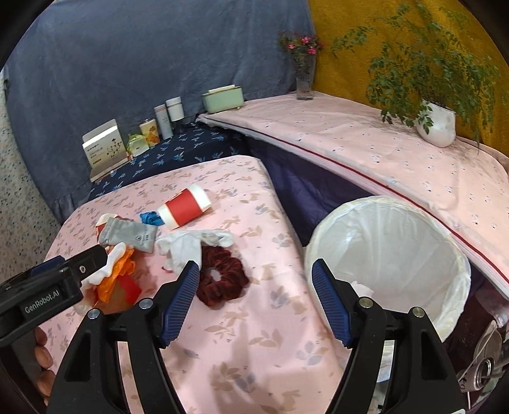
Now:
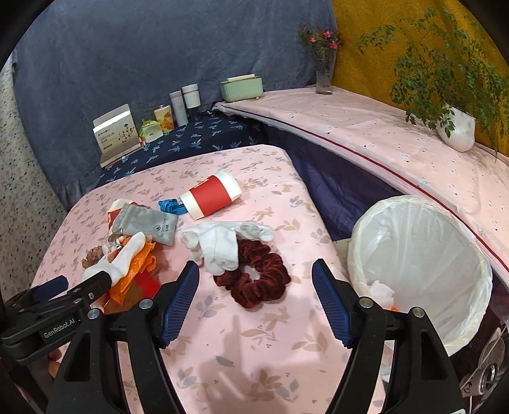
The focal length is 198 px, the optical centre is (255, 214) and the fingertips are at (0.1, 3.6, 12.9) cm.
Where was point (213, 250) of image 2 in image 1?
[179, 256]
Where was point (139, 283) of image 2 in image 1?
[122, 285]
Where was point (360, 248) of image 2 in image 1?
[318, 251]
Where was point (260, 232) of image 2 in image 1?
[219, 239]
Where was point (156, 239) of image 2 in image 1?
[136, 247]
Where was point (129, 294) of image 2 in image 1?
[113, 295]
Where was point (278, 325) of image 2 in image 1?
[237, 322]
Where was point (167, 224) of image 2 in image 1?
[147, 234]
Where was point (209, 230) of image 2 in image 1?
[178, 238]
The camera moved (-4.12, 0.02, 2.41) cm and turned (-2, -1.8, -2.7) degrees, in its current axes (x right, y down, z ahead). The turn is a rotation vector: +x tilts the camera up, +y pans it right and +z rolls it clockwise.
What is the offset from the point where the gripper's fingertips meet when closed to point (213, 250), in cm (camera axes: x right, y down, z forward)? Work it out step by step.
Same point in image 1: (179, 256)
Lens distortion: too large to triangulate
Depth ~ 20.2 cm
Right of the camera ~ -4.5 cm
Down from the camera ~ 3.8 cm
From the fingertips = (right, down, depth) - fingertips = (-4.5, 3.8, 20.2) - (0.1, 3.6, 12.9) = (-4.6, 0.2, 7.3) cm
If I closed now, would that point be between the fingertips? no
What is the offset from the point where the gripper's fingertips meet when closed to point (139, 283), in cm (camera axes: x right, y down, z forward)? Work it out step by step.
Same point in image 1: (122, 285)
Lens distortion: too large to triangulate
Depth ~ 18.5 cm
Right of the camera ~ -13.2 cm
Down from the camera ~ 7.8 cm
From the fingertips = (right, down, depth) - fingertips = (-13.2, 7.8, 18.5) - (0.1, 3.6, 12.9) = (-13.3, 4.2, 5.6) cm
If I closed now, would that point be between the fingertips? no
